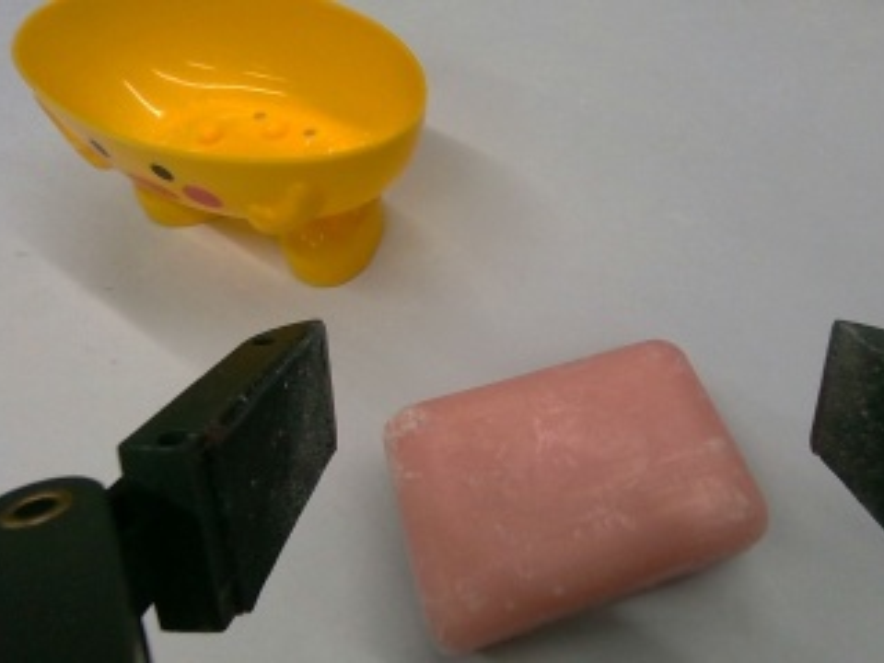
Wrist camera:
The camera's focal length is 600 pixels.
> In the image, is the yellow dish at (247, 103) up or down from the pink soap bar? Format: JSON
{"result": "up"}
> The yellow dish at (247, 103) is where the pink soap bar has to end up. Which way does it move, left or right? Format: JSON
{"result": "left"}
> Is the pink soap bar thinner than 1in in width? Format: JSON
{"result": false}
> Imagine the robot picked up the yellow dish at (247, 103) and placed it at the pink soap bar. Would it have moved the object closer to the camera or farther from the camera? Format: JSON
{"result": "closer"}
